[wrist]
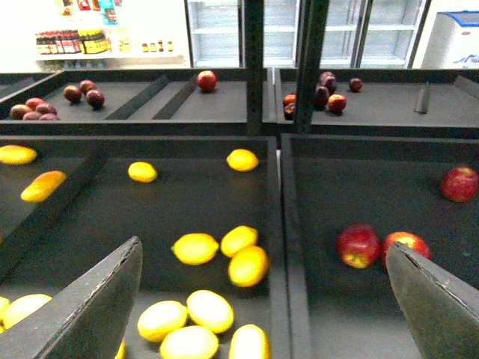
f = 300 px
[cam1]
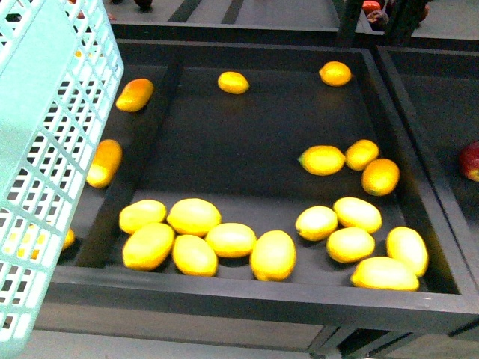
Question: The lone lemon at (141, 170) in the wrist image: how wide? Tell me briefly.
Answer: Best guess: 84 mm.

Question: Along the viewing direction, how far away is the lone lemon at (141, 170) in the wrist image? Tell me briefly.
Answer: Roughly 844 mm.

